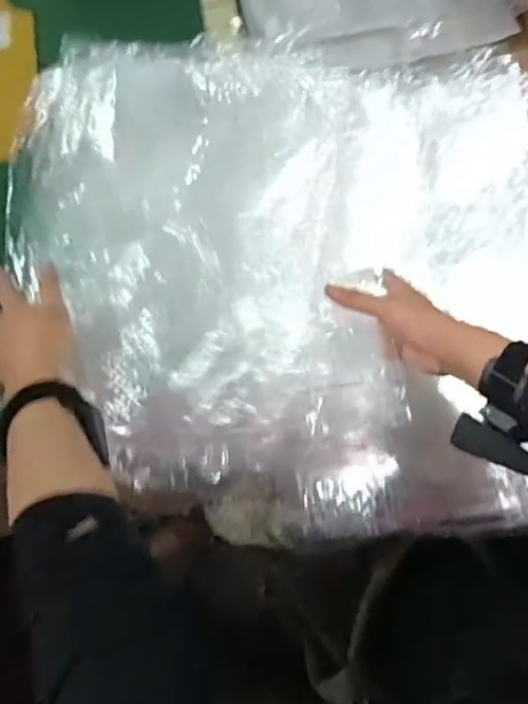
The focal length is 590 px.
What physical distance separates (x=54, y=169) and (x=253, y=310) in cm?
26.8

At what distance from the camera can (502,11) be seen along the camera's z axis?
58.8cm

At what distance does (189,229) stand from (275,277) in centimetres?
10.8

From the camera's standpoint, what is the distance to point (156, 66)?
60.2cm

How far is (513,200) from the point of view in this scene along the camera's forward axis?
58.8 cm

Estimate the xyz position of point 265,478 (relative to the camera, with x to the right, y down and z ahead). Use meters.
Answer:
(0.003, 0.116, 0.587)

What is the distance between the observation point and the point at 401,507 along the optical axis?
1.905ft

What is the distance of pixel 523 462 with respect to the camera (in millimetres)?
436

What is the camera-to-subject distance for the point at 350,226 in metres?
0.573

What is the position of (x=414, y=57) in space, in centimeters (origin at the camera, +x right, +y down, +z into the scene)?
(16.8, -33.0, 60.8)

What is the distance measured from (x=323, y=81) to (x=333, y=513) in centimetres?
41.7

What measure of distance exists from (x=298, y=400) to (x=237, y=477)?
0.103m

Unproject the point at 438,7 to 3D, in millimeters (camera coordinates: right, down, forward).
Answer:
(190, -375, 581)

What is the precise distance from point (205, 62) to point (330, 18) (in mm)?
147

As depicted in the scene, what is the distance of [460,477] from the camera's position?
0.595m

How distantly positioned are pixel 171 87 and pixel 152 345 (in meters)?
0.272

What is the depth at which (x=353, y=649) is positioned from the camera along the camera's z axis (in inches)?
25.52

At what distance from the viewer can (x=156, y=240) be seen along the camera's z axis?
615mm
